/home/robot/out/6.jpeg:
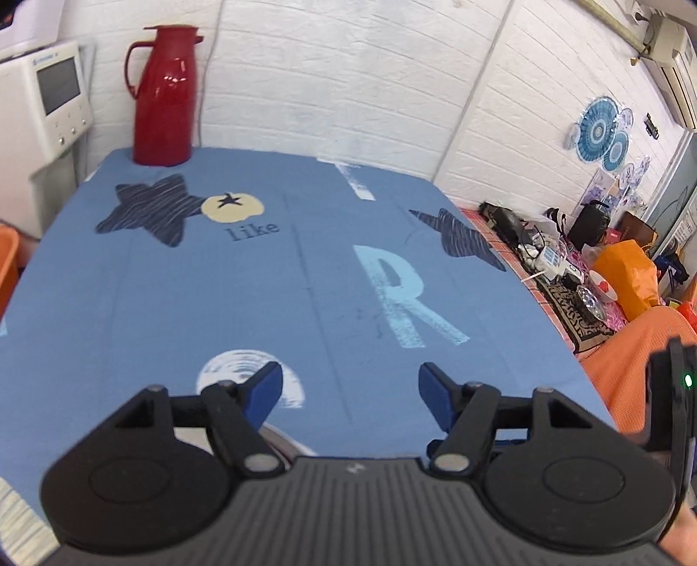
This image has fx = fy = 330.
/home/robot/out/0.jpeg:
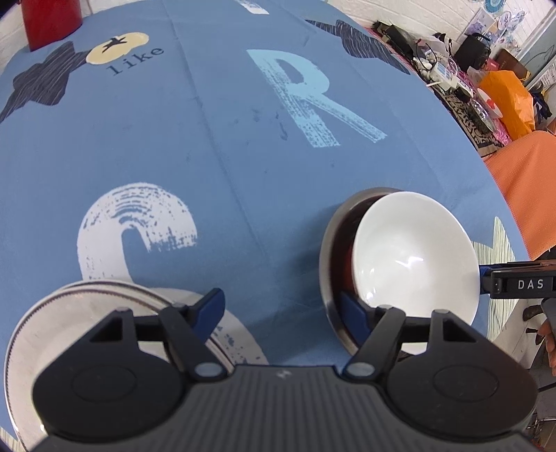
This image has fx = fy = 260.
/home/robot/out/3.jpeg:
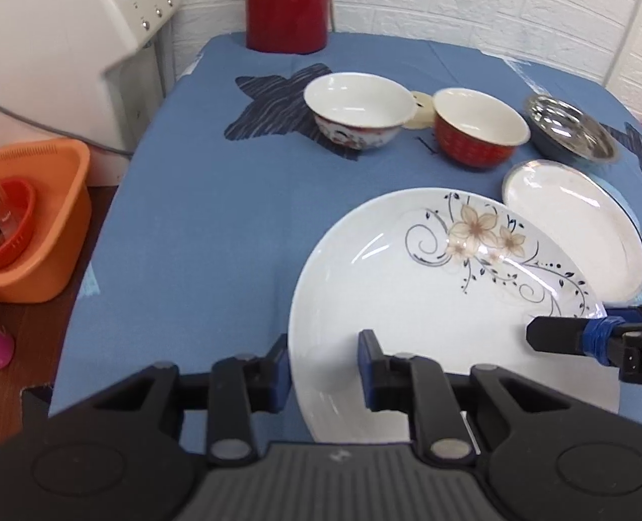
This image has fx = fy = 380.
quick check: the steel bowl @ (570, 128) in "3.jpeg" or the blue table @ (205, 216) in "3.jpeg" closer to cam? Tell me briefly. Looks like the blue table.
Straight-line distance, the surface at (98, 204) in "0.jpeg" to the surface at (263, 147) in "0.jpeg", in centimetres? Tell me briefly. I get 15.9 cm.
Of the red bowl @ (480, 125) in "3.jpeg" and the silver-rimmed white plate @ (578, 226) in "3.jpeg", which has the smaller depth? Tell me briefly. Looks like the silver-rimmed white plate.
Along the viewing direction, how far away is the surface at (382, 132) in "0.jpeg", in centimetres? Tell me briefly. About 29.7 cm.
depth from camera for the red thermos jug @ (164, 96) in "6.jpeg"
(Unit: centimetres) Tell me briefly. That's 45.0 cm.
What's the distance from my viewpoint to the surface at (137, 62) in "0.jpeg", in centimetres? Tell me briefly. The surface at (137, 62) in "0.jpeg" sits about 24.8 cm away.
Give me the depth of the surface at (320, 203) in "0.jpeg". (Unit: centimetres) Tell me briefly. It's about 22.8 cm away.
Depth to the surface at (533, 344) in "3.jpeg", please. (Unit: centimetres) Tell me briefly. I'd say 16.9 cm.
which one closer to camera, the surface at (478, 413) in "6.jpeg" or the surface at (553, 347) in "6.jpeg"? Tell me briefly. It looks like the surface at (478, 413) in "6.jpeg" is nearer.
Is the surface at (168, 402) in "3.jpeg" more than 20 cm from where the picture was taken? no
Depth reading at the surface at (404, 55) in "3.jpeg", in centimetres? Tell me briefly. It's about 54.8 cm away.
